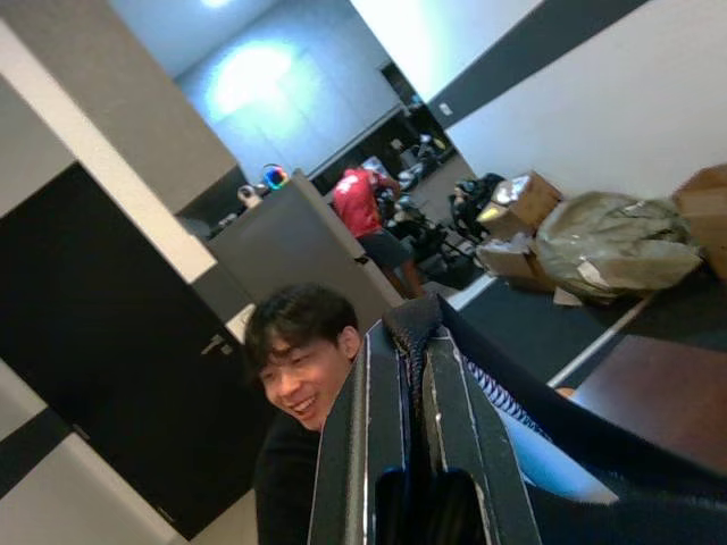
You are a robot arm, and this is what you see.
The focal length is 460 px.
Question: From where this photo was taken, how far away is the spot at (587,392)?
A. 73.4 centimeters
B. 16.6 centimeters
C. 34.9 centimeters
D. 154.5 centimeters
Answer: A

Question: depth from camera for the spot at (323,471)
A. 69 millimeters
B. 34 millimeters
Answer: A

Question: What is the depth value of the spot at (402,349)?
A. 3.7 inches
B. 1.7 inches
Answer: A

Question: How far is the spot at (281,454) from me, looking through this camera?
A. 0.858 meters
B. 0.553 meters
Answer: A

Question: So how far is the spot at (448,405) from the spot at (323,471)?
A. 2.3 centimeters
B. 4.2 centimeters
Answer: A

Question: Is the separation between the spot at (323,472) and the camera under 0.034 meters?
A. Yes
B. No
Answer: B

